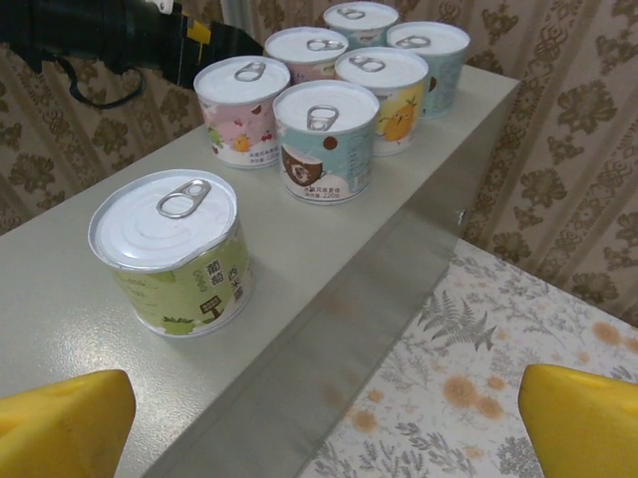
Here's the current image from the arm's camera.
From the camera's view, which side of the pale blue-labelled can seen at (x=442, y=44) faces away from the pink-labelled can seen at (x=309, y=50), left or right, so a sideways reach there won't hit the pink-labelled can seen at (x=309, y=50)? right
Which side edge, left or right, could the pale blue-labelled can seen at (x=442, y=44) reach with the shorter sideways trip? right
